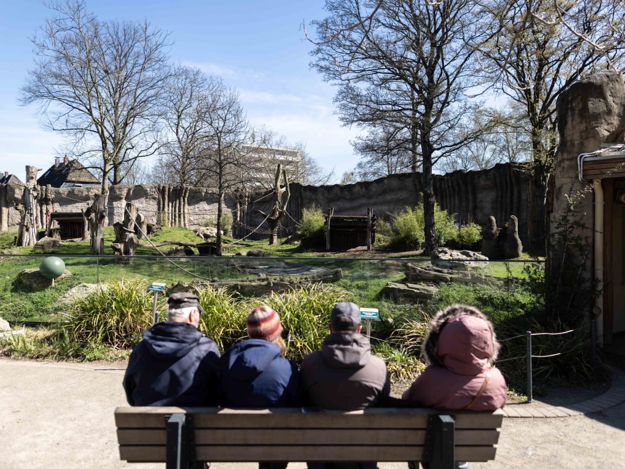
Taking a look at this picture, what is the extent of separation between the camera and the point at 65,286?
1056 cm

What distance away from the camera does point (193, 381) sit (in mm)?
3255

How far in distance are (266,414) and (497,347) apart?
59.7 inches

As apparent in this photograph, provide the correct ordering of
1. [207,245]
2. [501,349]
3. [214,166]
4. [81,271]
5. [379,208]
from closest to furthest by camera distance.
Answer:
1. [501,349]
2. [81,271]
3. [207,245]
4. [214,166]
5. [379,208]

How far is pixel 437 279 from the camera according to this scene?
8.38 m

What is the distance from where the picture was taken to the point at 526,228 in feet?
70.2

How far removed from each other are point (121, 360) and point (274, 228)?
57.4 feet

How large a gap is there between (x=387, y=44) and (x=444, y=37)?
2.06 meters

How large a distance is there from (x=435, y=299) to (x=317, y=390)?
5.18m

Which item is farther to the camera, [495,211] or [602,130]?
[495,211]

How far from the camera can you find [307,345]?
6.80 m

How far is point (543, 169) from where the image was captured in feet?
64.6

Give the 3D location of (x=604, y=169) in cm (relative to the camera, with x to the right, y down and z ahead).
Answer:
(391, -87, 696)

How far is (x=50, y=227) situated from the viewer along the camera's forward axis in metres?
26.0

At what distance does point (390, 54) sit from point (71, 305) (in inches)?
580

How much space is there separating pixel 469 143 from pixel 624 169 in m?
12.4

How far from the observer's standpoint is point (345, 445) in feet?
10.1

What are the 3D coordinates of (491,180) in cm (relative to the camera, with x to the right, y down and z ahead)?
(814, -246, 2366)

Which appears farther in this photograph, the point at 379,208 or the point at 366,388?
the point at 379,208

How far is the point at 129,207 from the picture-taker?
1842cm

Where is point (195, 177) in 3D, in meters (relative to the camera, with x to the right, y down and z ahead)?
(-8.49, -4.16, 38.03)

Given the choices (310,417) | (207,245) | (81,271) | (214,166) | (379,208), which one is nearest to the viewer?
(310,417)

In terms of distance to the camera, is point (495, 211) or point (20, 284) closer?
point (20, 284)
